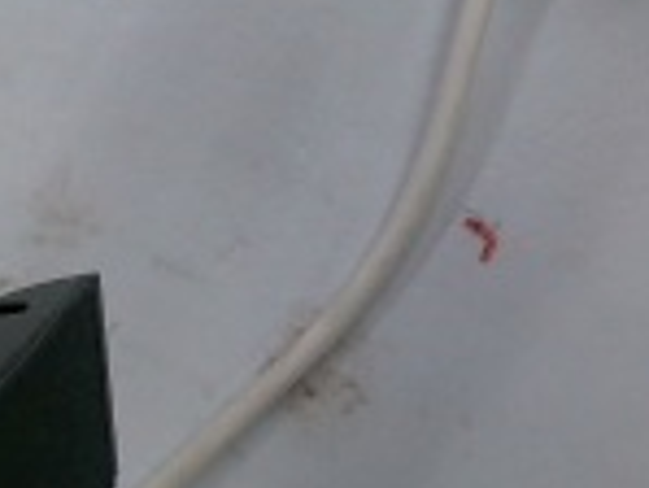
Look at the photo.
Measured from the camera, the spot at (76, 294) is 10.4 centimetres away.
